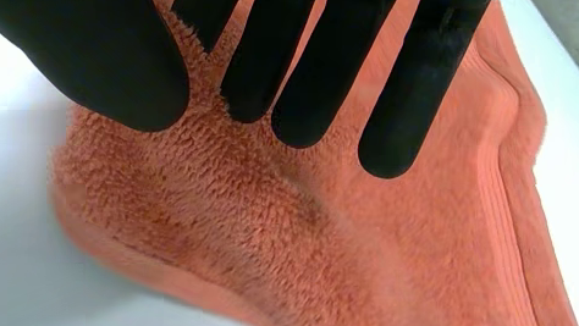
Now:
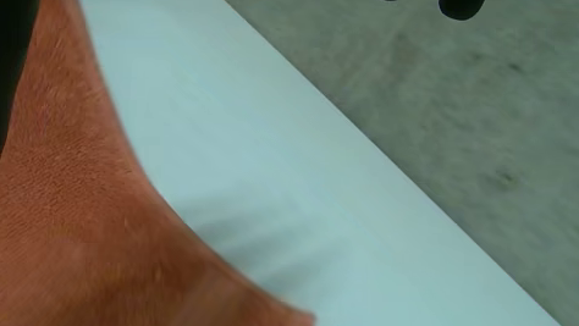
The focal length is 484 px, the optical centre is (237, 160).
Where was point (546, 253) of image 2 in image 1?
out of view
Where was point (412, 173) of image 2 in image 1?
[564, 38]
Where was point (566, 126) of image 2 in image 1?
out of view
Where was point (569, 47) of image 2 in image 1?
out of view
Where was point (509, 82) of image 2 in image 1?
out of view
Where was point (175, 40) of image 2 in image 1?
out of view
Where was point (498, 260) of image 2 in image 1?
out of view
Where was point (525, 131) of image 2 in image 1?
out of view
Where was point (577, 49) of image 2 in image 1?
out of view
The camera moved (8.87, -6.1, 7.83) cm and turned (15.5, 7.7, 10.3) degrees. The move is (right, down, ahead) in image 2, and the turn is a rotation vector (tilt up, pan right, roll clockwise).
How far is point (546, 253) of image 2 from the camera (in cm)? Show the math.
Same point in image 1: out of view, so can't triangulate
Depth by eye ≈ 51.8 cm
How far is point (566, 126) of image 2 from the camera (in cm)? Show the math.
Same point in image 1: out of view, so can't triangulate
Depth by eye ≈ 49.4 cm
